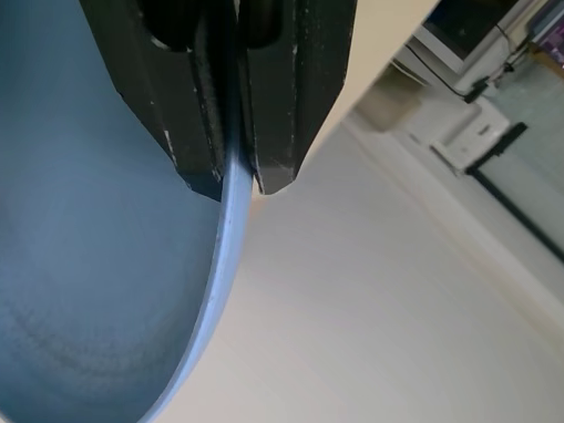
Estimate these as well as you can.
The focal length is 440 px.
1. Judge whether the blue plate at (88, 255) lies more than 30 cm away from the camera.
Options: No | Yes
No
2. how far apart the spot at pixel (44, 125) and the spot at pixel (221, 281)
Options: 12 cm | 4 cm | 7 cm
12 cm
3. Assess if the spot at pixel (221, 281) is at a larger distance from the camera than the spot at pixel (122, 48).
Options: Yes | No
Yes
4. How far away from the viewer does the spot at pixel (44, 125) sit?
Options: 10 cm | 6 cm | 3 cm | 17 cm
17 cm
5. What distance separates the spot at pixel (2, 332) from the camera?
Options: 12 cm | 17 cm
17 cm
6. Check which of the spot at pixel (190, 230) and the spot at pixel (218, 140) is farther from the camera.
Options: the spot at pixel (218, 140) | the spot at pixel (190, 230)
the spot at pixel (190, 230)
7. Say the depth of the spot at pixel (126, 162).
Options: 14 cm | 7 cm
14 cm
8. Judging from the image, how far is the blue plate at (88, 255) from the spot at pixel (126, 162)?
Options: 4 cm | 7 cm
4 cm
